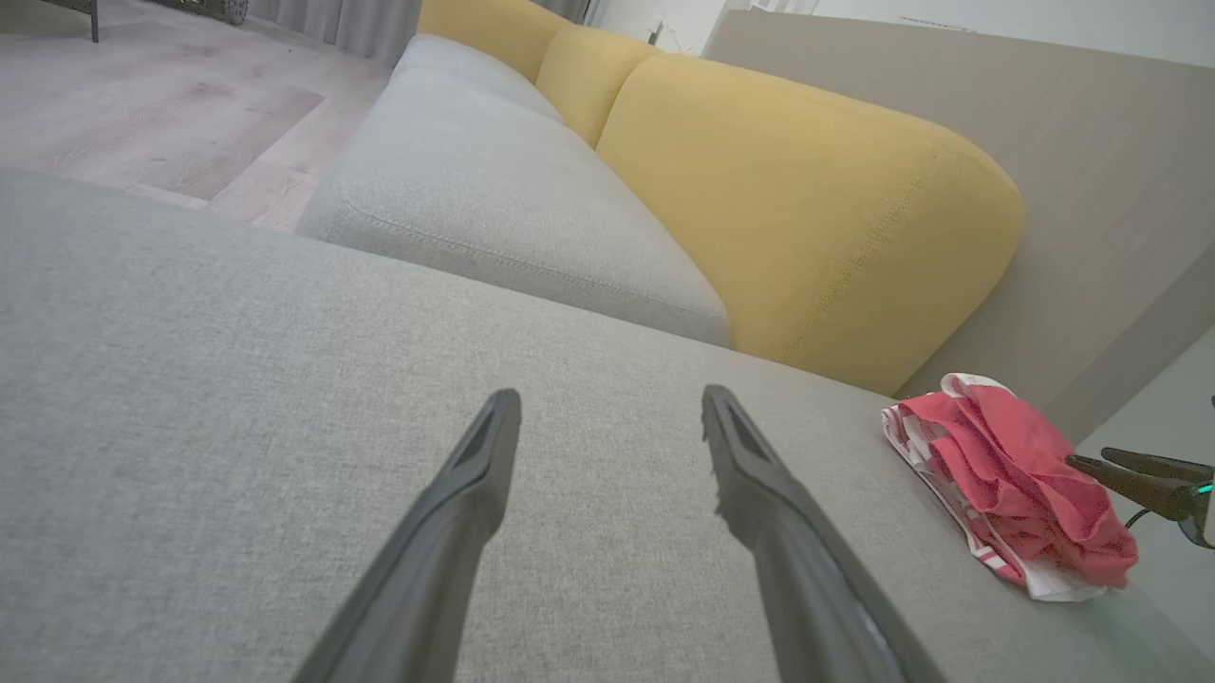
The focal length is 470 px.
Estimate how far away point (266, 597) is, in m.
0.13
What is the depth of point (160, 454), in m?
0.15
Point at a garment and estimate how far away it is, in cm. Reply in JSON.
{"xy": [1017, 474], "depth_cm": 31.1}
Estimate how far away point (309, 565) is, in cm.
14.2
